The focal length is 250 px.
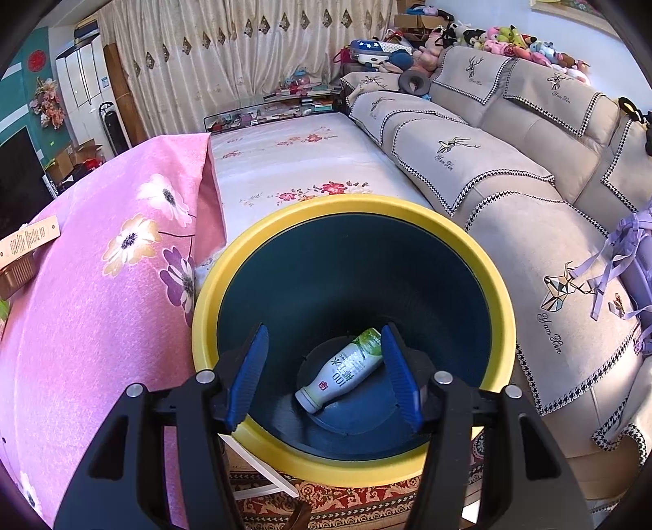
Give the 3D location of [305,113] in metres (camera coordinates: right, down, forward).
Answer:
(-0.162, -1.366, 1.942)

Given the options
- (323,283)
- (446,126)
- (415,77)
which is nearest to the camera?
(323,283)

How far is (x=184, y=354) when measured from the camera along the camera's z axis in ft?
0.45

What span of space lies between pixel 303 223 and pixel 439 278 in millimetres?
140

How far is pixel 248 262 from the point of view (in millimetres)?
210

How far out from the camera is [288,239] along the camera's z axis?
0.23 m

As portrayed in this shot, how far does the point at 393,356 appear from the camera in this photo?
0.09 metres

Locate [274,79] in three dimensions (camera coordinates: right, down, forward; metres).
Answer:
(-0.504, -1.925, 2.011)

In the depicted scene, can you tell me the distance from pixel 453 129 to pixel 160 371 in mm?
1231

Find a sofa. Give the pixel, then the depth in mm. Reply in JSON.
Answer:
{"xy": [509, 196], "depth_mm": 578}

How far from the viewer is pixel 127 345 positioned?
0.333ft

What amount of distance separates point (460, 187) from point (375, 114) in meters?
0.87

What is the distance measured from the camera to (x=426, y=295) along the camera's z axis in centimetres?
24.7

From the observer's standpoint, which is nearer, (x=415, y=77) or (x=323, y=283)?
(x=323, y=283)

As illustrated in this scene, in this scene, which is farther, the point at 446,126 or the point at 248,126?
the point at 248,126

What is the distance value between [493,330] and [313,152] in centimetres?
145.6

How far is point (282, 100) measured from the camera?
1.96 m

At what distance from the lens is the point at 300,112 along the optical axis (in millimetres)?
1931
